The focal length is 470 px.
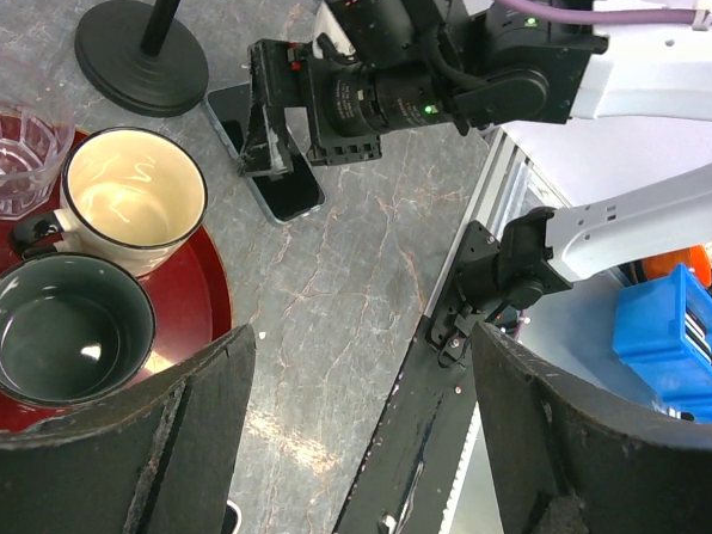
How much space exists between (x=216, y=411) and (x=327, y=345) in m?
0.359

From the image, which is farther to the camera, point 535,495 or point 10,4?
point 10,4

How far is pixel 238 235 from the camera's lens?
446mm

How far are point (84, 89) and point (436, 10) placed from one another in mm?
307

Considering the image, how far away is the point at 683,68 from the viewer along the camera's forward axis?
0.269m

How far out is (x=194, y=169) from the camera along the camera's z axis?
0.341 m

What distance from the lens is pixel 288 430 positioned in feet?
1.377

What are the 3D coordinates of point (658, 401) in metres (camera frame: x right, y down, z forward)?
(0.530, 0.236, 0.795)

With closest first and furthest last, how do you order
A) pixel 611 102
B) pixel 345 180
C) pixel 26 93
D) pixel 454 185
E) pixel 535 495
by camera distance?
pixel 535 495, pixel 611 102, pixel 26 93, pixel 345 180, pixel 454 185

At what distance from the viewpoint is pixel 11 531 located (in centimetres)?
5.3

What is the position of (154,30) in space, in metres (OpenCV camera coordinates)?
(-0.170, -0.200, 0.400)

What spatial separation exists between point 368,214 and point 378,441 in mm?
249

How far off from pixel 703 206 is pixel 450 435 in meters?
0.331

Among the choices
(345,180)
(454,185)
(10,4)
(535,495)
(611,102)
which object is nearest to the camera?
(535,495)

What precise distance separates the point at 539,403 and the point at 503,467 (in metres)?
0.032

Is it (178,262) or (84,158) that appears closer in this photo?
(84,158)

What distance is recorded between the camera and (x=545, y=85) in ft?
0.927

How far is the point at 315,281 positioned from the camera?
48.1cm

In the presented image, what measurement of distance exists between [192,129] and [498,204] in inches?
17.51

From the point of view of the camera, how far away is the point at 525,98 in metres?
0.287

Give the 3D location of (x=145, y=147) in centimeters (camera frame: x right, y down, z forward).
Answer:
(-14.9, -8.5, 33.4)

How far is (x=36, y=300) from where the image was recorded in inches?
12.81

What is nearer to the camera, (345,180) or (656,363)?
(345,180)
